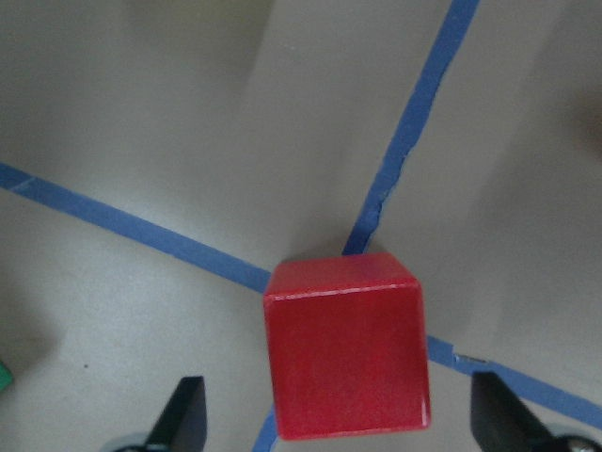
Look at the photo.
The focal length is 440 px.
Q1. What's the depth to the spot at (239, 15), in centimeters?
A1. 17.2 cm from the camera.

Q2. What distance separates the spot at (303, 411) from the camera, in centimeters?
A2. The depth is 13.6 cm.

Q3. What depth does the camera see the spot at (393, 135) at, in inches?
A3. The spot at (393, 135) sits about 6.9 in away.

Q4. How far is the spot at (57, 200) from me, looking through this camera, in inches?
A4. I'd estimate 7.2 in.

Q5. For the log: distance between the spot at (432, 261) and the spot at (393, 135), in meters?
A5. It comes to 0.054 m.

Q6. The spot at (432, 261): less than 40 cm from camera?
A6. yes

